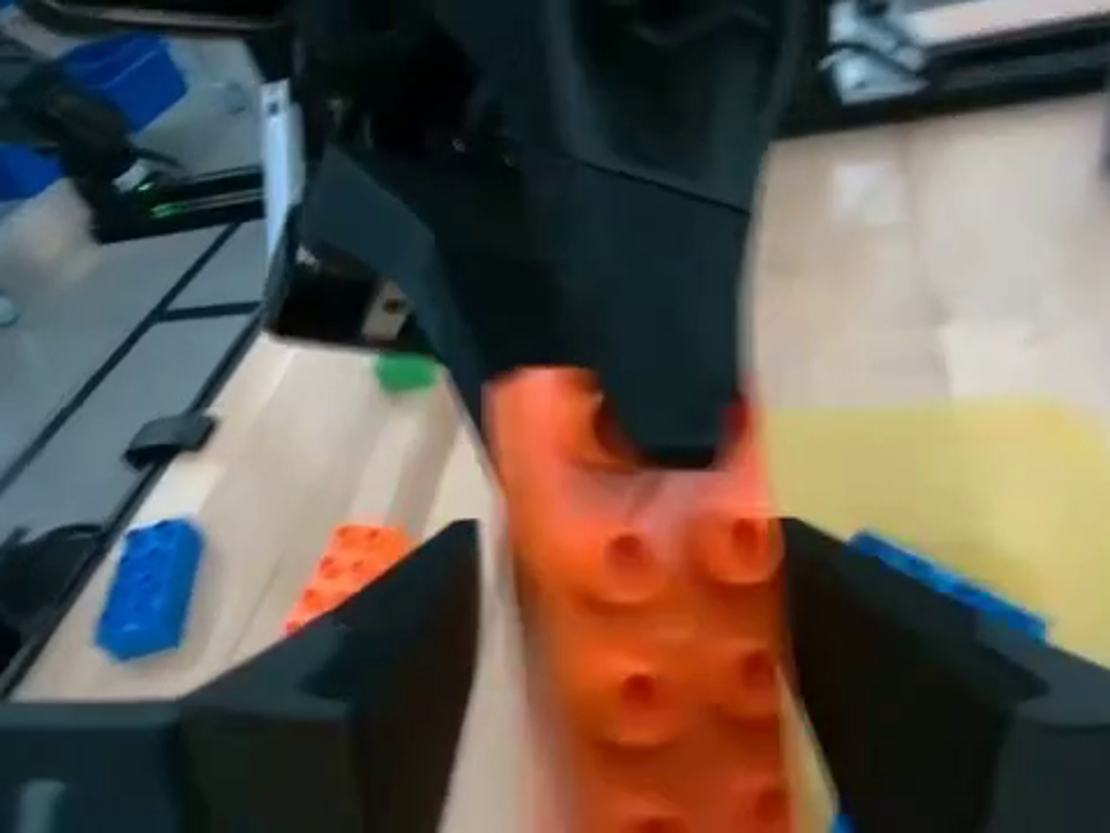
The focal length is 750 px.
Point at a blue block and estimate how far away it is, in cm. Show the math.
Position in the image: (146, 602)
Edge pixels: (134, 658), (164, 522)
Apparent span = sqrt((164 - 134)**2 + (658 - 522)**2) = 139 px
Real span ~ 6.4 cm
Depth = focal length * real span / apparent span = 750 * 6.4 / 139 = 34.5 cm
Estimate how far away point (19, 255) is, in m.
3.109
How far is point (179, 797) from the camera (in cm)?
3.6
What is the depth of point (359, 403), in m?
0.428
